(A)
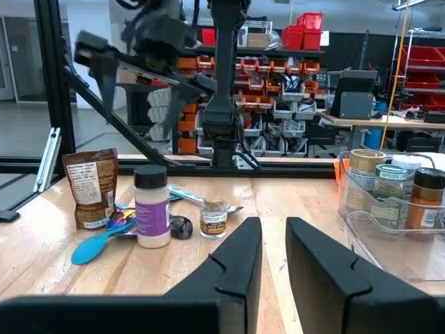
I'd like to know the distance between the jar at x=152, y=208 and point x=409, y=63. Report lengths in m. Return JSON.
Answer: {"value_m": 3.99}
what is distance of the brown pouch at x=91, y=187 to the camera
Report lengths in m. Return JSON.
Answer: {"value_m": 0.49}
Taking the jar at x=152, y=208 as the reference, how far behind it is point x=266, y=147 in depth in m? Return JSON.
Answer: {"value_m": 1.92}
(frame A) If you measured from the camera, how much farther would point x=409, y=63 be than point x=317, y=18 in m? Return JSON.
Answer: {"value_m": 1.45}
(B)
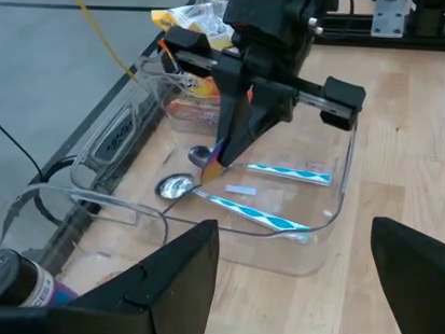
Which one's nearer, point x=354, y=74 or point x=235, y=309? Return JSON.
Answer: {"value": "point x=235, y=309"}
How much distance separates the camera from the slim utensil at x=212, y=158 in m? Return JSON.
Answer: {"value_m": 0.30}
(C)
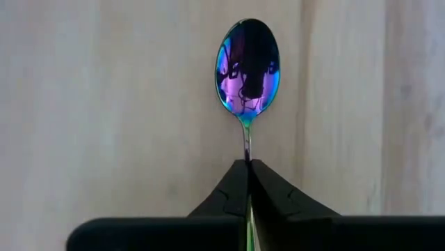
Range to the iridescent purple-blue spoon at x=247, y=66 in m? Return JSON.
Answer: {"value_m": 0.10}
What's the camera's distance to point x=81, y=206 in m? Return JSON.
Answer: {"value_m": 0.11}
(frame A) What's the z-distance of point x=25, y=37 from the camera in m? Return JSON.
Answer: {"value_m": 4.82}
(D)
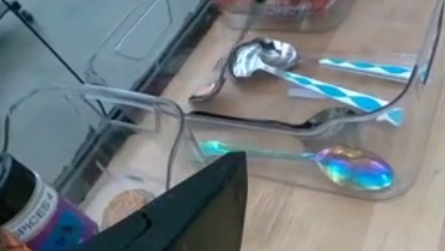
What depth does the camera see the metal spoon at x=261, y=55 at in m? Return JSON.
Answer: {"value_m": 0.43}
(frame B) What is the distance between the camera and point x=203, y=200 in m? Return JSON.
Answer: {"value_m": 0.42}
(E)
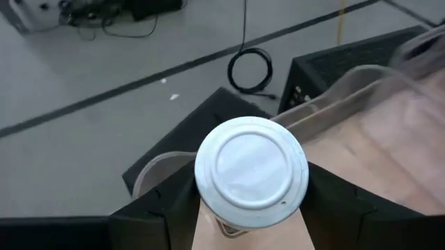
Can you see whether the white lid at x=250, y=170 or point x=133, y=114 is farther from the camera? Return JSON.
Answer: {"value": "point x=133, y=114"}
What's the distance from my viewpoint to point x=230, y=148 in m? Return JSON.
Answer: {"value_m": 0.09}
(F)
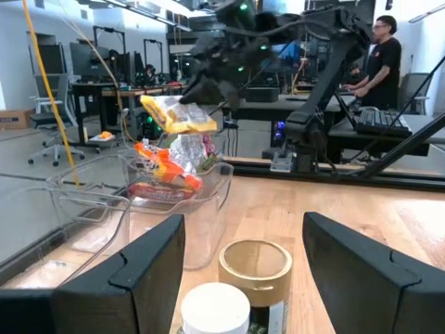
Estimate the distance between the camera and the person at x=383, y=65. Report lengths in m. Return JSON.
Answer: {"value_m": 3.17}
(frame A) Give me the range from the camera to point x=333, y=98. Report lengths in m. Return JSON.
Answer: {"value_m": 2.26}
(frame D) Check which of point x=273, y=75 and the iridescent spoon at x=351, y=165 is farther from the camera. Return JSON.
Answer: {"value": "point x=273, y=75"}
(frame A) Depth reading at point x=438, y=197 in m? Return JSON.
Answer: {"value_m": 0.43}
